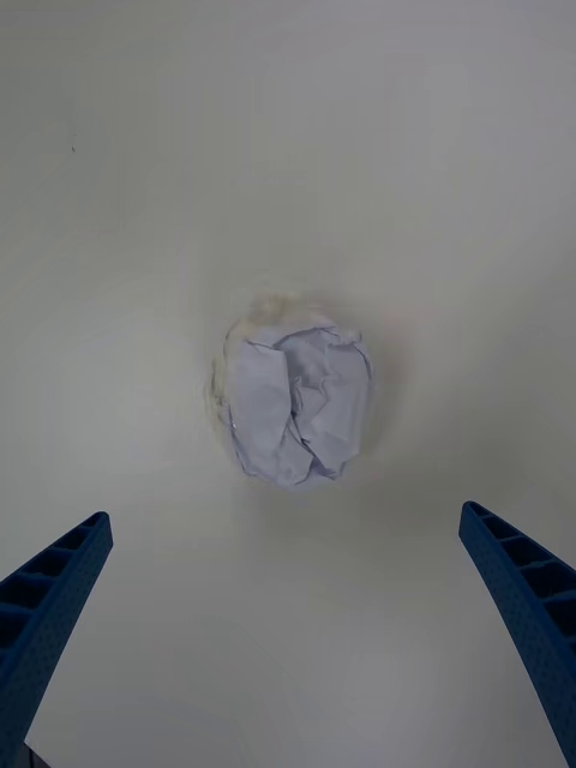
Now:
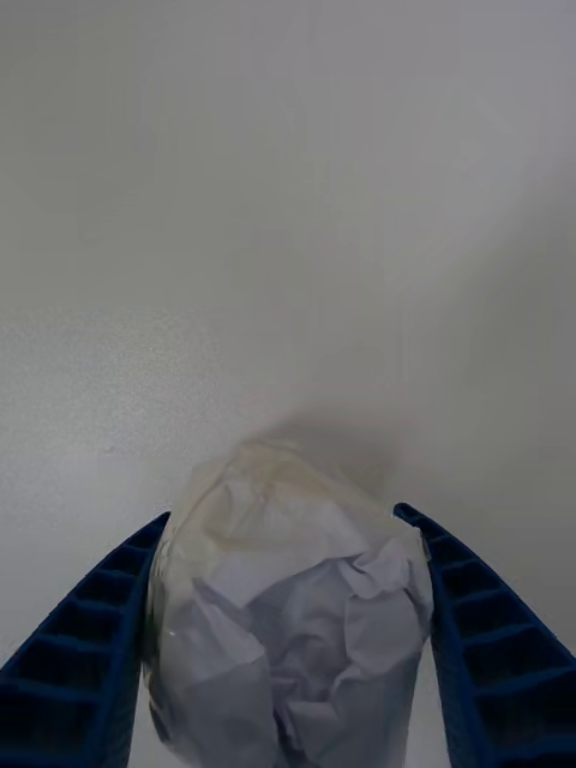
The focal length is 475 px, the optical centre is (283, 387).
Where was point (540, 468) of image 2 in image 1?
[473, 332]
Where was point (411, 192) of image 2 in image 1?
[380, 157]
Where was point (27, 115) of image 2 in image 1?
[129, 115]
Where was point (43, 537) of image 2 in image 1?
[143, 390]
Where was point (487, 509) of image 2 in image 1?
[440, 361]
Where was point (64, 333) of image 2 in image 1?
[156, 254]
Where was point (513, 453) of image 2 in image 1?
[455, 323]
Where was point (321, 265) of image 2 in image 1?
[324, 205]
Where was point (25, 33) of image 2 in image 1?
[129, 64]
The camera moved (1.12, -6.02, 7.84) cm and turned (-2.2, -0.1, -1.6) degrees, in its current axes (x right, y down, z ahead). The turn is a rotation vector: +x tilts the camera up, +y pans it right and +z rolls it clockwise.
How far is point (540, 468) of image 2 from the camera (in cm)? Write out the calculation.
Match in image 1: (473, 332)
Lens distortion: small
Without the rotation = (473, 332) rotated by (2.2, 0.1, 1.6) degrees = (477, 319)
Disparity in y = 319 - 468 = -149 px
Pixels from centre = 319 - 387 = -68 px
Depth = (focal length * move down - pixels from centre * move ahead) / disparity = (475 * (-6.02) - (-68) * 7.84) / (-149) = (-2859.5 - (-533.12)) / (-149) = -2326.38 / (-149) = 15.6 cm
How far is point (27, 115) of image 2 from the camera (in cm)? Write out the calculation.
Match in image 1: (129, 115)
Lens distortion: small
Without the rotation = (129, 115) rotated by (2.2, 0.1, 1.6) degrees = (134, 86)
Disparity in x = 134 - 27 = 107 px
Pixels from centre = 134 - 283 = -149 px
Depth = (focal length * move right - pixels from centre * move ahead) / disparity = (475 * 1.12 - (-149) * 7.84) / 107 = (532 - (-1168.16)) / 107 = 1700.16 / 107 = 15.9 cm
